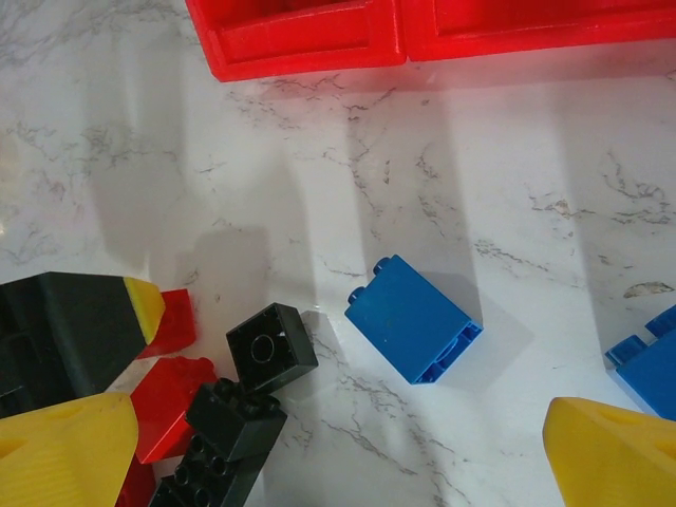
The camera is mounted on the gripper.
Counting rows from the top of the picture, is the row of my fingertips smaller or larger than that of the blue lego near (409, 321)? larger
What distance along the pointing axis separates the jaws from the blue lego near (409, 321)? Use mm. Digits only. 59
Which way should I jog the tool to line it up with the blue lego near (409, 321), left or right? right
